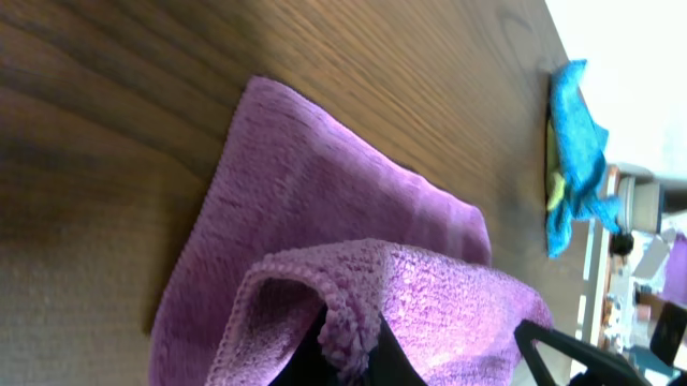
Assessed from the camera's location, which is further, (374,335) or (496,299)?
(496,299)

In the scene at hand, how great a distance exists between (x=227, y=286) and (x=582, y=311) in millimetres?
1116

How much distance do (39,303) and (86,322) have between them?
0.015m

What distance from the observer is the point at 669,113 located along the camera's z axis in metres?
0.738

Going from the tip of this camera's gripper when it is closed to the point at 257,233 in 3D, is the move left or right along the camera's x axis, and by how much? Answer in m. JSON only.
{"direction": "left", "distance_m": 0.041}

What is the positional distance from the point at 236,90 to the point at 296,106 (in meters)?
0.032

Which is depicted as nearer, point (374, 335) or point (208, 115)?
point (374, 335)

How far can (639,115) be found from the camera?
770mm

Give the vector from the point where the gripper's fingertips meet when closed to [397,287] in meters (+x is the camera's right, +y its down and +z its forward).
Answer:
(0.021, 0.003, 0.042)

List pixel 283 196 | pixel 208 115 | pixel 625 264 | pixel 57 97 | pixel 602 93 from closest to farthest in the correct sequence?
1. pixel 57 97
2. pixel 208 115
3. pixel 283 196
4. pixel 602 93
5. pixel 625 264

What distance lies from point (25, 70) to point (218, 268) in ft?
0.306

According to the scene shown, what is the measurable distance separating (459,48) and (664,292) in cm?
171.1

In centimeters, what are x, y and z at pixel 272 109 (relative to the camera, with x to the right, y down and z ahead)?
(-3.5, -3.9, 16.4)

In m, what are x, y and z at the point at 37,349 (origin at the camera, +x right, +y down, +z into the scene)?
(-0.098, 0.049, 0.110)

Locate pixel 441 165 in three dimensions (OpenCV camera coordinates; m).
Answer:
(0.079, -0.023, 0.291)

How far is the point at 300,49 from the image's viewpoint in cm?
17.5

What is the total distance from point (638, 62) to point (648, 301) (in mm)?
1346

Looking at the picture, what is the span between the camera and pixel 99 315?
122 mm

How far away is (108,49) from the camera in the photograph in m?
0.117

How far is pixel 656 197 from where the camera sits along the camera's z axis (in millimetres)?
1109

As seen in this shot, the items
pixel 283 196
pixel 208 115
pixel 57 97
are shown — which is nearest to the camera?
pixel 57 97

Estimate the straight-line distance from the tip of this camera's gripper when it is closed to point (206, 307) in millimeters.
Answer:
81

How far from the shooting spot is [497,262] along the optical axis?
405 millimetres

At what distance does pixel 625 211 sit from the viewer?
112.9 cm

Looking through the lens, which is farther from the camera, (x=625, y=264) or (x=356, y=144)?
(x=625, y=264)

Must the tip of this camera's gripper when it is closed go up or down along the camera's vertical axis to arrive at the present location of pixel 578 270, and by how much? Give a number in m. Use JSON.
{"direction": "down", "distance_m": 0.139}

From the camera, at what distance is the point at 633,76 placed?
2.090ft
